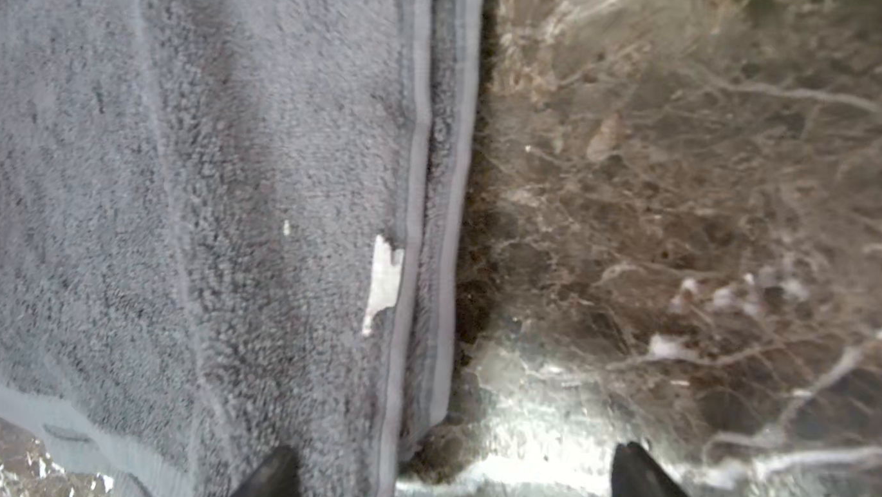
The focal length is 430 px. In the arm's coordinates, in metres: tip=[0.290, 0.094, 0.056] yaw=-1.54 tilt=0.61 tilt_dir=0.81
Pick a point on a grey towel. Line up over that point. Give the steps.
Grey towel: at (171, 4)
Spot straight below the gripper: (513, 385)
Offset right in the picture ≈ -0.101 m
Offset up in the picture ≈ 0.113 m
Picture right, in the arm's axes = (cos(yaw), sin(yaw)) = (cos(-1.54), sin(-1.54)) = (0.031, -1.000)
Picture up, in the arm's axes = (-sin(yaw), cos(yaw)) = (1.000, 0.031)
Move = offset right × picture right + offset up × picture up = -0.101 × (0.031, -1.000) + 0.113 × (1.000, 0.031) = (0.110, 0.105) m
Goal = tip + move = (0.290, 0.094) + (0.110, 0.105) = (0.400, 0.199) m
Length of the move = √(0.110² + 0.105²) = 0.152 m
Lined up before the move (within 0.02 m)? 0.152 ≥ 0.02, so no
